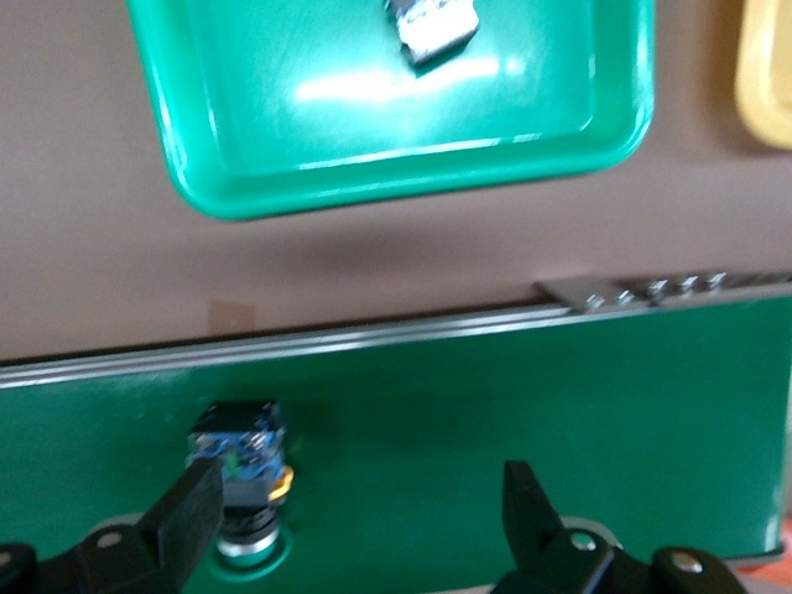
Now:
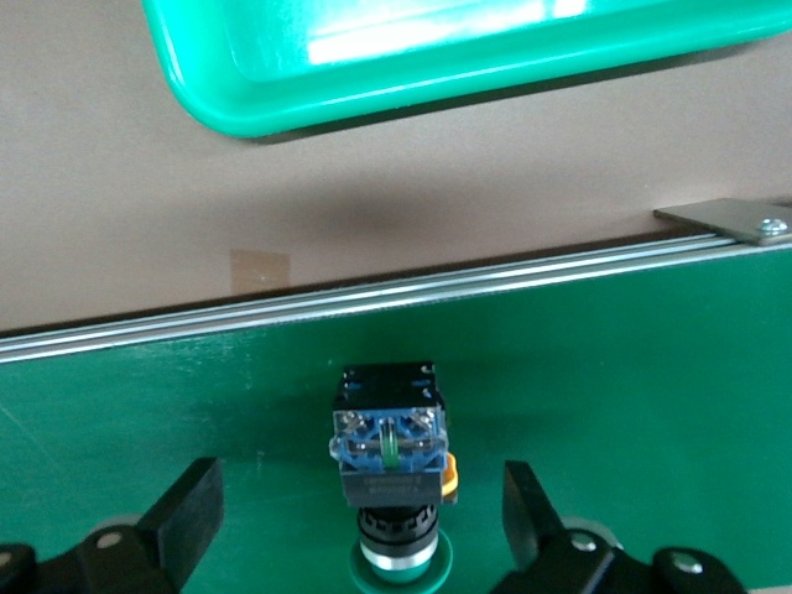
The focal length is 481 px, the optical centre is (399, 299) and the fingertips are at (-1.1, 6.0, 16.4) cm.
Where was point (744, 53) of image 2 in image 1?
[590, 177]
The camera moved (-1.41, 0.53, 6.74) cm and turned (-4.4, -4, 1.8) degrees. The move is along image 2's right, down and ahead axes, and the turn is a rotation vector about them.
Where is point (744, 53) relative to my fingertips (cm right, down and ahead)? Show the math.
In image 1: (590, 177)
Lens distortion: small
Without the rotation = (590, 177) rotated by (4.4, 4, -1.8) degrees = (630, 125)
Shift in x = 630 - 744 = -114 px
Pixels from centre = 630 - 399 = 231 px
Depth = (focal length * move right - pixels from centre * move ahead) / shift = (481 * (-1.41) - 231 * 6.74) / (-114) = (-678.21 - 1556.94) / (-114) = -2235.15 / (-114) = 19.6 cm
Right of the camera ~ 14.2 cm
Down from the camera ~ -10.1 cm
From the fingertips = (right, down, depth) - fingertips = (14.2, -10.1, 19.6) - (-1.1, 6.0, 16.4) = (15.3, -16.1, 3.2) cm
Between the fingers? no
